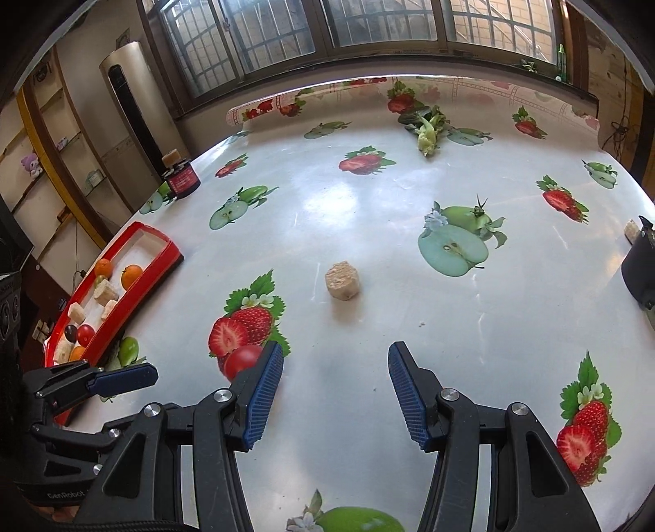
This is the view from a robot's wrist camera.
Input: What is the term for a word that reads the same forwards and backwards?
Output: A palindrome
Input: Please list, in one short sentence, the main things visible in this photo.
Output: The photo shows a fruit-patterned tablecloth, a red tray of assorted items, a pale beige chunk, a dark jar, black gripper jaws and windows.
Input: Seen from the camera, which is farther off, the spot at (x=341, y=223) or the beige chunk at (x=343, y=281)?
Output: spot at (x=341, y=223)
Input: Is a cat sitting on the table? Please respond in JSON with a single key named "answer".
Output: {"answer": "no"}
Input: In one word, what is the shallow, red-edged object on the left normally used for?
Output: Carrying
Input: the spot at (x=177, y=255) further than 0.5 m from cam
Output: no
